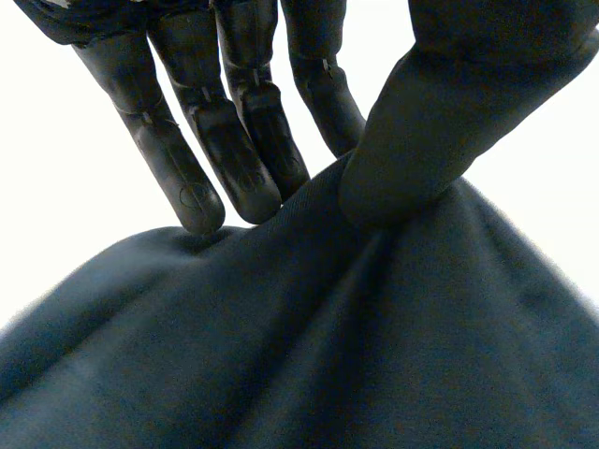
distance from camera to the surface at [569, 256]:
711 mm.
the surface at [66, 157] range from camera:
585 mm.
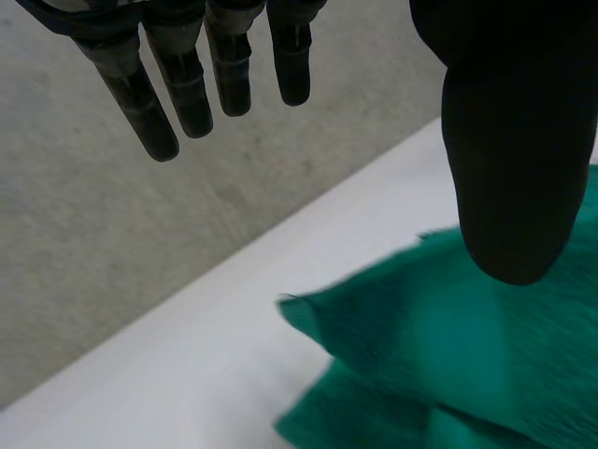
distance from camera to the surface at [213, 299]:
546 mm.
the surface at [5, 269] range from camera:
552 mm.
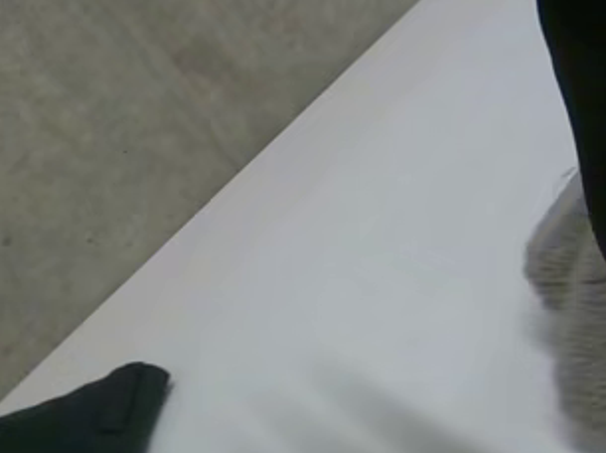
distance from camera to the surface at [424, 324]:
358 mm.
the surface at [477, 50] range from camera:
578 mm.
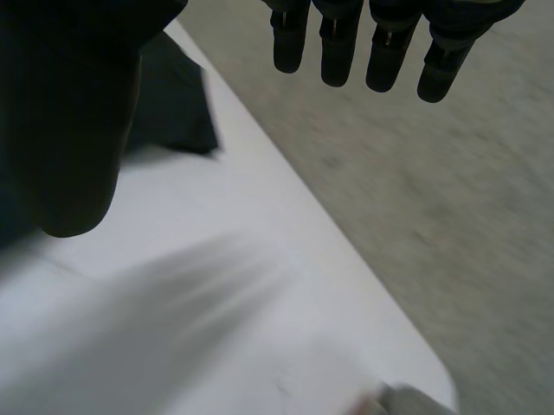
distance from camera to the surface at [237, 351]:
294 mm.
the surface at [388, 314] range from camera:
573 mm.
